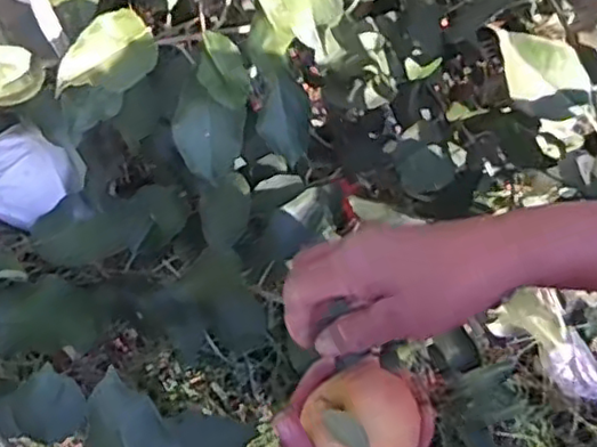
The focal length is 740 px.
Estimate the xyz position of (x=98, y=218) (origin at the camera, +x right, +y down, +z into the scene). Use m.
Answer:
(-0.178, -0.005, 0.650)

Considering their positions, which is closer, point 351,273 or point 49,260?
point 351,273

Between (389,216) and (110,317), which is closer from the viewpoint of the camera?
(110,317)

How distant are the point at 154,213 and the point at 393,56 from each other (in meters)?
0.272

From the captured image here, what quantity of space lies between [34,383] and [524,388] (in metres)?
0.916

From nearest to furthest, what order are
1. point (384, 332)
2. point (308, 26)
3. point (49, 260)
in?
point (384, 332) → point (308, 26) → point (49, 260)

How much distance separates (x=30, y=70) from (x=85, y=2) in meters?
0.081

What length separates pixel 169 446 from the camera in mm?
402

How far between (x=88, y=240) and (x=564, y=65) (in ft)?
1.339

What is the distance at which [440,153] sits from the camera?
2.306 ft

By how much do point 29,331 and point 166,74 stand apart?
25.1 centimetres

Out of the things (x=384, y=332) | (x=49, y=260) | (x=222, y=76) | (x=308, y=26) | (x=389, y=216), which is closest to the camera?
(x=384, y=332)

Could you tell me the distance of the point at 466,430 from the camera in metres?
0.929

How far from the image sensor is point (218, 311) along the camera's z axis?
71.3 cm

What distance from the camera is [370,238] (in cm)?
39.2

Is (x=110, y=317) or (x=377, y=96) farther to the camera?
(x=377, y=96)

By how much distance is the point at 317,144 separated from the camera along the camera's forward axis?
82.3 cm

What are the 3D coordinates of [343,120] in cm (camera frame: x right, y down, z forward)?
(5.0, -11.5, 82.3)

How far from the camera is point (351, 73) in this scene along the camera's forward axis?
724 mm

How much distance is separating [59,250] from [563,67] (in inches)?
16.61

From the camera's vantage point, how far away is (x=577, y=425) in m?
1.192

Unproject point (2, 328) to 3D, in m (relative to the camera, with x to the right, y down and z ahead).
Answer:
(-0.237, 0.085, 0.584)

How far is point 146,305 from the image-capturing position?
0.683 m
